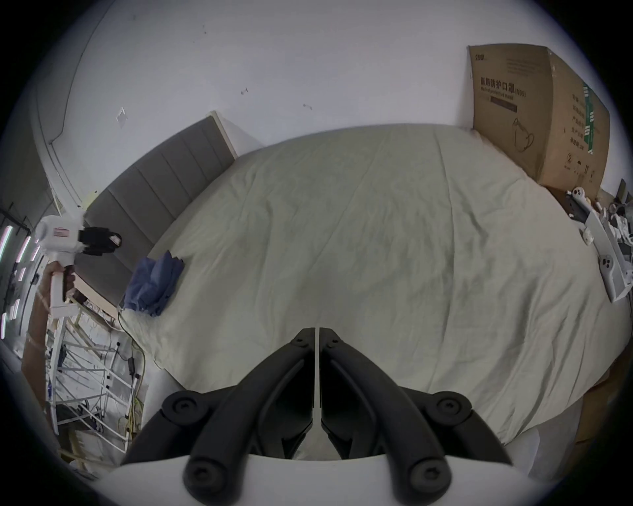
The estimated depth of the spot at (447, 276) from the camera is 23.4 centimetres.
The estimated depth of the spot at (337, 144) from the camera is 69.2 centimetres.
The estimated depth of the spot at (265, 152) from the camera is 91.2 centimetres.
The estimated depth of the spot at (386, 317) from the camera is 22.8 centimetres.
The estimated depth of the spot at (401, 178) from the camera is 41.9 centimetres.
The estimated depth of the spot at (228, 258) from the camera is 39.2 centimetres.
